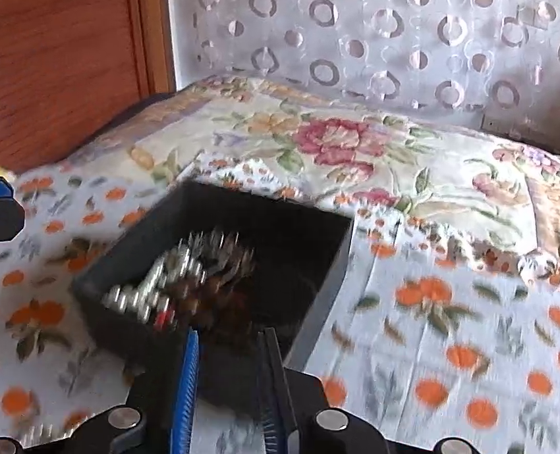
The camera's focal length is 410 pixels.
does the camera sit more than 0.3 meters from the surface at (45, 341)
No.
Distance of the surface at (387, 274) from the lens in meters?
0.295 meters.
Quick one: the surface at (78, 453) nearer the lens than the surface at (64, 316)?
Yes.
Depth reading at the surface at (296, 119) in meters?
1.230 meters.
